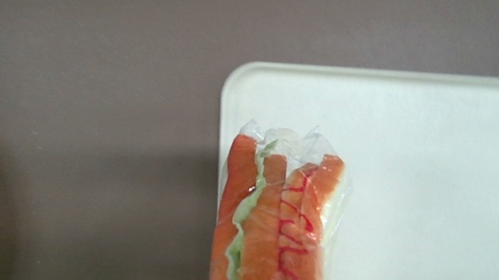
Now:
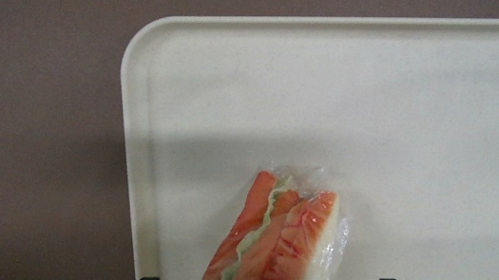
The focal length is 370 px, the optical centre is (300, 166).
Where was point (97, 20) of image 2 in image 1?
[205, 58]
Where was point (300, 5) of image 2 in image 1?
[339, 57]
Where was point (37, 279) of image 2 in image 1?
[144, 231]
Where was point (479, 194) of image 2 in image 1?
[449, 186]
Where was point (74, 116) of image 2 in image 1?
[183, 120]
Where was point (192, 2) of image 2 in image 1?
[269, 51]
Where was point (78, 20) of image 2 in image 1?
[193, 58]
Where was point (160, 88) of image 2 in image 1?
[244, 105]
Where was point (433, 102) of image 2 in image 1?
[422, 124]
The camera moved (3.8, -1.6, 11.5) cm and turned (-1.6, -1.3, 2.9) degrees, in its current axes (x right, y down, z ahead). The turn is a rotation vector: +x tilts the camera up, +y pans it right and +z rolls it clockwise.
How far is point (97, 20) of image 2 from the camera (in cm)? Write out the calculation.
In image 1: (205, 58)
Lens distortion: small
Corrected for the turn = (205, 58) rotated by (1.6, 1.3, -2.9) degrees = (208, 52)
Disparity in x = 208 − 97 = 111 px
Pixels from centre = 208 − 300 = -92 px
Depth = (focal length × move right − pixels from centre × move ahead) ÷ disparity = (370 × 3.8 − (-92) × 11.5) ÷ 111 = (1406 − (-1058)) ÷ 111 = 2464 ÷ 111 = 22.2 cm
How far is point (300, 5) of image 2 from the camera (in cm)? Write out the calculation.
In image 1: (339, 57)
Lens distortion: small
Corrected for the turn = (339, 57) rotated by (1.6, 1.3, -2.9) degrees = (342, 43)
Disparity in x = 342 − 300 = 42 px
Pixels from centre = 342 − 300 = 42 px
Depth = (focal length × move right − pixels from centre × move ahead) ÷ disparity = (370 × 3.8 − 42 × 11.5) ÷ 42 = (1406 − 483) ÷ 42 = 923 ÷ 42 = 22.0 cm
